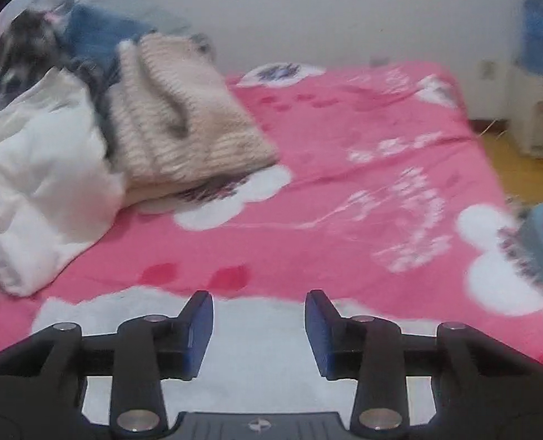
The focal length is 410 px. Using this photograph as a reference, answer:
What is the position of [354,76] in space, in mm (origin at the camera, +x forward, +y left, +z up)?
(1023, -219, 371)

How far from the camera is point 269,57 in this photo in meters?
1.791

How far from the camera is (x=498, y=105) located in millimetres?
1707

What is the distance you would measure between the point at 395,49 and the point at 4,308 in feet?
5.716

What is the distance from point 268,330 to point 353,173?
31.8cm

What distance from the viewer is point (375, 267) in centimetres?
44.1

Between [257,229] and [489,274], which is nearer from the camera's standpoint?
[489,274]

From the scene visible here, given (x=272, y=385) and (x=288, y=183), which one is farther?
(x=288, y=183)

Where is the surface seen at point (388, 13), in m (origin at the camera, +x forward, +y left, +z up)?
(1.583, -0.512, 0.883)

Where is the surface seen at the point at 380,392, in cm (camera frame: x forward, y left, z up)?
(6.4, -1.9, -2.9)

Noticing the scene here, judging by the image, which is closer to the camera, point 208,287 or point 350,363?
point 350,363

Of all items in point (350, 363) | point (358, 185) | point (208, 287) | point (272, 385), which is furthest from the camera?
point (358, 185)

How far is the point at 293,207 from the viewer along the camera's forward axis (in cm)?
56.7

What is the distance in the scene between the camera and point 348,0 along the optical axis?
5.202ft

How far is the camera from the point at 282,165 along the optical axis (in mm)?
671

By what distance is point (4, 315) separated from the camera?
1.467ft

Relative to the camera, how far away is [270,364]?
0.338 metres

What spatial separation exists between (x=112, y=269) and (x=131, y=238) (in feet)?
0.209

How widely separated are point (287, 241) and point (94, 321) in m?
0.244

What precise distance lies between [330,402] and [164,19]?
0.721 metres

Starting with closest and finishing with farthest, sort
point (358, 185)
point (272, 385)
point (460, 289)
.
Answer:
point (272, 385) < point (460, 289) < point (358, 185)

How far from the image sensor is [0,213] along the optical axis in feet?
1.524

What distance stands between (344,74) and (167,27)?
0.520m
